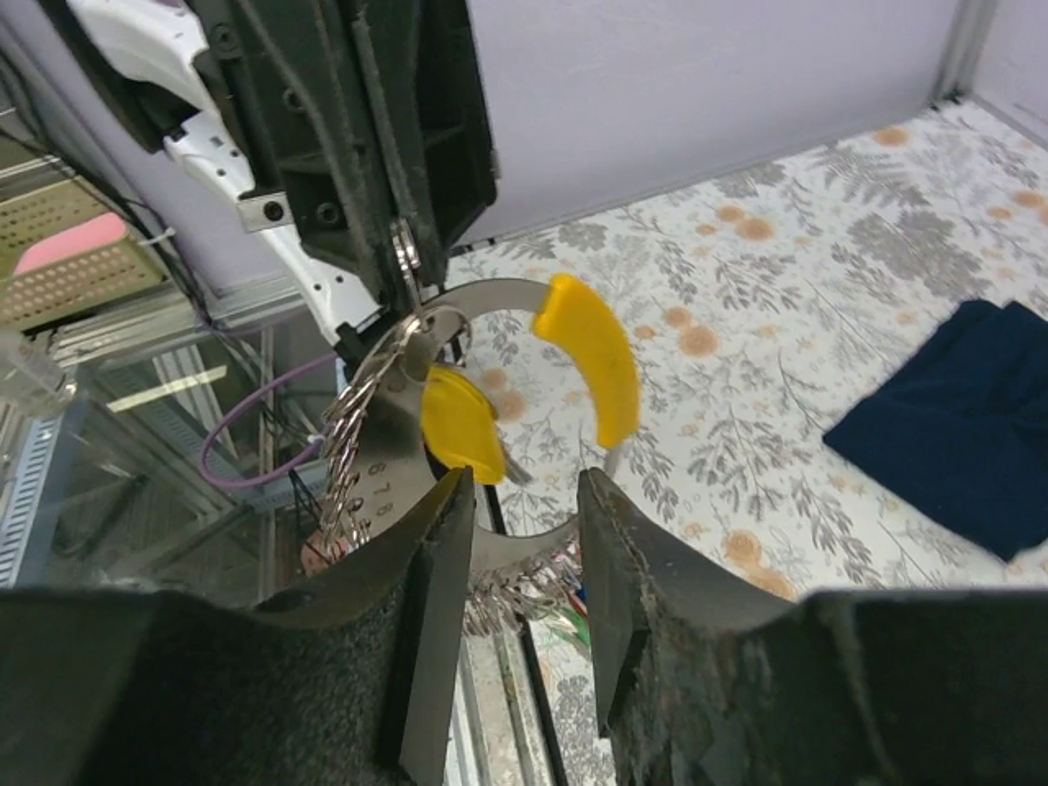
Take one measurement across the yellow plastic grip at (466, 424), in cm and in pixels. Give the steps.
Physical size ~ 1.6 cm
Opposite edges: (422, 433), (494, 419)
Size in pixels = sqrt((494 - 422)**2 + (433 - 419)**2) = 73 px
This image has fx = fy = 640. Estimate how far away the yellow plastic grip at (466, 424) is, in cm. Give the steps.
Distance = focal length * physical size / size in pixels = 640 * 1.6 / 73 = 14.0 cm
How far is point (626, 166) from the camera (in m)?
0.828
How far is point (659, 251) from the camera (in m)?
0.729
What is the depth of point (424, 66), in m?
0.172
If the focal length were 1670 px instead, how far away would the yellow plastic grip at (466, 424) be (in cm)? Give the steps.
Distance = focal length * physical size / size in pixels = 1670 * 1.6 / 73 = 36.6 cm
